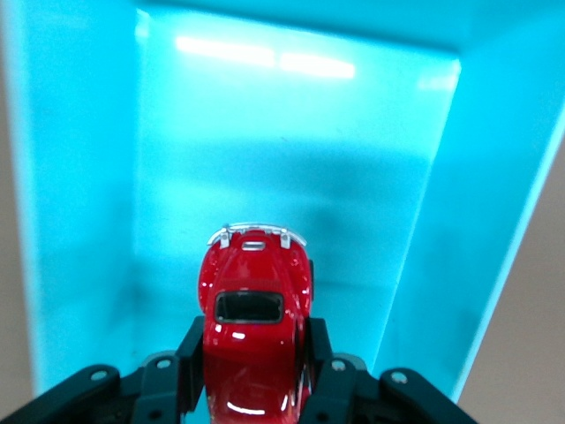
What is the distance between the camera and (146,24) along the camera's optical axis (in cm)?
23.0

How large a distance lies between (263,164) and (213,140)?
1.61 inches

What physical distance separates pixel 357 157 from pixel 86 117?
180 millimetres

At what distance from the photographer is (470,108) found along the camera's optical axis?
218 millimetres

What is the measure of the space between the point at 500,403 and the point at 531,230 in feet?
0.562

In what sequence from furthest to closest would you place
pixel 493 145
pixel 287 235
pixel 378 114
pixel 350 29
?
pixel 378 114 → pixel 350 29 → pixel 493 145 → pixel 287 235

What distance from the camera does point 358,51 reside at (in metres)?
0.233

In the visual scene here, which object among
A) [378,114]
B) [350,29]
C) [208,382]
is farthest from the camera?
[378,114]

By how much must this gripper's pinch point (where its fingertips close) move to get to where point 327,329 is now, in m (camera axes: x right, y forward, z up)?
(0.049, 0.134, -0.041)

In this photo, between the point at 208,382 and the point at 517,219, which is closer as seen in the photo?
the point at 208,382

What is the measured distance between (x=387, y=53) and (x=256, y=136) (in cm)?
10.8

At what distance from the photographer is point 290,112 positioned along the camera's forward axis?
0.807 feet

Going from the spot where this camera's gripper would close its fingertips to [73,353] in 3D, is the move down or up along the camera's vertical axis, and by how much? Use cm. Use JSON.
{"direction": "down", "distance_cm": 3.4}

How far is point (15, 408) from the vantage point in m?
0.328

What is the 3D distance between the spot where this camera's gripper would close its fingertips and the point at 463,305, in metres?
0.121

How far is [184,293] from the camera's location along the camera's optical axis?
29.0 centimetres

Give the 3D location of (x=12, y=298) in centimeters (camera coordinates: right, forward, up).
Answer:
(-23.6, 29.4, -7.4)

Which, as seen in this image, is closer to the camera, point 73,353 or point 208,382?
point 208,382

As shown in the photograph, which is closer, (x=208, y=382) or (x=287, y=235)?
(x=208, y=382)

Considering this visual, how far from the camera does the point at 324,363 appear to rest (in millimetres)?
118

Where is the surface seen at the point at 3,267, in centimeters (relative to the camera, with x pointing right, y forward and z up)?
(-23.7, 28.5, -4.5)

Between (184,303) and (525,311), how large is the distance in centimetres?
29.2

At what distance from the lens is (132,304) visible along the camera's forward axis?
29.3 centimetres

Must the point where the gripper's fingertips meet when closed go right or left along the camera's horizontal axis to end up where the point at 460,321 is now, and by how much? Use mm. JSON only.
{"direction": "right", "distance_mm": 115}

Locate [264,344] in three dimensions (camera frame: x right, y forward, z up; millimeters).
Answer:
(-7, 125, -48)

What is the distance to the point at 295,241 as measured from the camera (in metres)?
0.164

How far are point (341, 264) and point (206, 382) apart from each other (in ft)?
0.559
